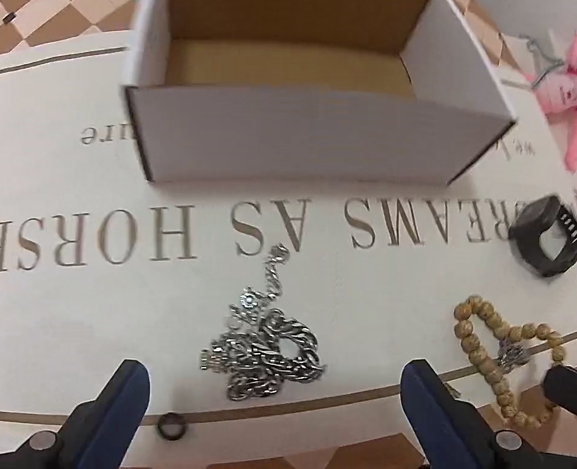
far object pixel (507, 50) vs pixel (280, 313): pixel (507, 50)
far object pixel (187, 347) vs pixel (538, 99): pixel (538, 99)
far object pixel (271, 80) vs pixel (472, 59): pixel (271, 80)
pixel (365, 155) z-depth: 18 cm
real distance pixel (472, 59) to pixel (187, 347): 22 cm
distance pixel (538, 99) to pixel (280, 313): 80 cm
